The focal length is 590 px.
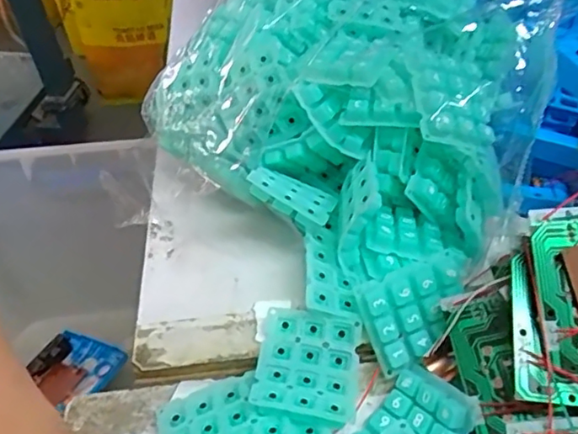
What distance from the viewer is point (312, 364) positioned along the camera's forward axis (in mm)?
307

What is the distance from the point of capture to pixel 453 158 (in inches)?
12.84

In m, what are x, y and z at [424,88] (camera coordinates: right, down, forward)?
(0.074, -0.071, 0.318)

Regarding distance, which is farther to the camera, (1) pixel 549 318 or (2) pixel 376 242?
(2) pixel 376 242

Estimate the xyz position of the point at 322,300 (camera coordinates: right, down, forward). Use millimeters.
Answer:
(18, 43, 312)

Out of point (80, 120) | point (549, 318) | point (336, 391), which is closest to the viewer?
point (549, 318)

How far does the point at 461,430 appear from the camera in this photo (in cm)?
27.3

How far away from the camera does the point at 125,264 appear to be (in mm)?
996

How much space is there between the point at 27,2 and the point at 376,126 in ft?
3.988

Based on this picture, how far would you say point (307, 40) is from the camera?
0.375 meters

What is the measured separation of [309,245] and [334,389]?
0.080 m

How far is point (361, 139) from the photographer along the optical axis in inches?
13.49

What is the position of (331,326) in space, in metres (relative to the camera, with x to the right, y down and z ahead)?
(0.023, 0.058, 0.315)

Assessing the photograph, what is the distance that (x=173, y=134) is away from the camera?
387 mm

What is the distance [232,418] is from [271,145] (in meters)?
0.154

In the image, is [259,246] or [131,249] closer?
[259,246]

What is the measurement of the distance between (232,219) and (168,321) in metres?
0.085

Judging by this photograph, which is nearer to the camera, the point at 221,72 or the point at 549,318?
the point at 549,318

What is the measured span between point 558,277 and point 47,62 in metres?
1.345

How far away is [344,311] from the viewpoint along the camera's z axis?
0.314m

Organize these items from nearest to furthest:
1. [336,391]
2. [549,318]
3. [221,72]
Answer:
[549,318]
[336,391]
[221,72]

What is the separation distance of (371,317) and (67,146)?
0.780 meters

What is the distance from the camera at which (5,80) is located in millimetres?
1490
